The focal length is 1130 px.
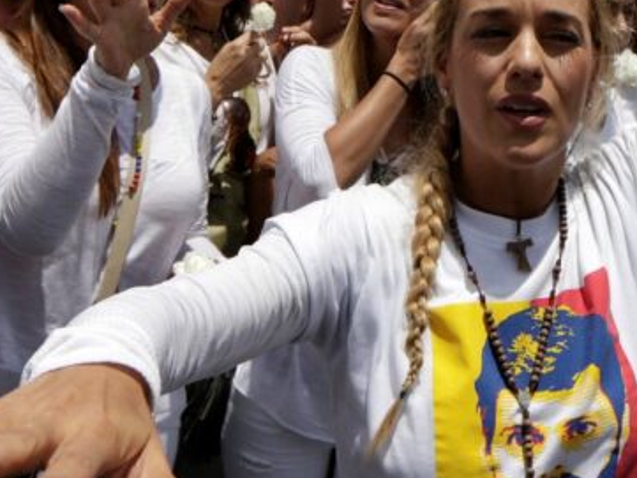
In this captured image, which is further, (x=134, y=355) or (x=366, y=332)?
(x=366, y=332)

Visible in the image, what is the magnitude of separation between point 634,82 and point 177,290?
229 cm

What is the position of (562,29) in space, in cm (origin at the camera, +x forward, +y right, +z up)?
(173, 38, 33)

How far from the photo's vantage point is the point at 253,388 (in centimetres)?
297

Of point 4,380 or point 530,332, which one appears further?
point 4,380

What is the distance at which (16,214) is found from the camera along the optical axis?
7.65 ft

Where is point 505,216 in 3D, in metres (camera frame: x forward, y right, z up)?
(1.82, 0.31, 0.04)

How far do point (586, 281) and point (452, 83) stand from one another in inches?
15.5

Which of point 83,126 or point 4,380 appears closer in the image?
point 83,126

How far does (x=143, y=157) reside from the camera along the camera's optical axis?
2.62 metres

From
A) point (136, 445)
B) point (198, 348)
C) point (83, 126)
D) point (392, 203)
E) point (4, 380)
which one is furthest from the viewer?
point (4, 380)

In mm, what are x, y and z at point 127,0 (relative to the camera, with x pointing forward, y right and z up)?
(2121, -345, 442)

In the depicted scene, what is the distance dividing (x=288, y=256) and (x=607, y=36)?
73cm

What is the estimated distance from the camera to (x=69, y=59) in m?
2.64

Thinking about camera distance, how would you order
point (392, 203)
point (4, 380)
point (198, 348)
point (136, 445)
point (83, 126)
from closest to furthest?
point (136, 445) → point (198, 348) → point (392, 203) → point (83, 126) → point (4, 380)

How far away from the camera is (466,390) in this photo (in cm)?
165

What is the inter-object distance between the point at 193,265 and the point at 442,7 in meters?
0.83

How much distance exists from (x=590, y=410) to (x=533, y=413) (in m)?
0.09

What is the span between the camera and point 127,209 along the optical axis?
254 centimetres

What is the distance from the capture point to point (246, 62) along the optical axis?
3292mm

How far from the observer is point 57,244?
2363 mm

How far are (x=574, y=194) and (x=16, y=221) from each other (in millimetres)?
1119

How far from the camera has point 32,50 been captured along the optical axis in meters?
2.63
